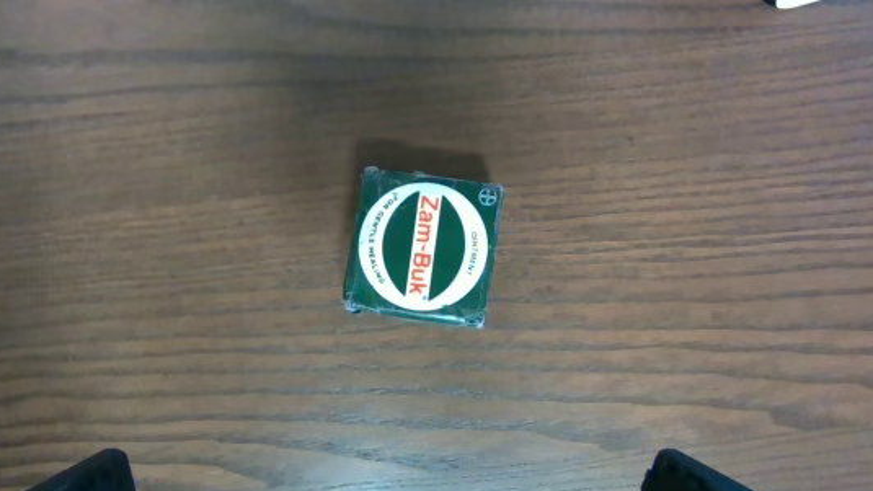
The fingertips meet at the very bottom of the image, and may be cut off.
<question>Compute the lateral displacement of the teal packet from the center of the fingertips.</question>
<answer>right by 1.7 cm</answer>
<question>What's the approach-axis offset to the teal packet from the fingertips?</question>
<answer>14.3 cm</answer>
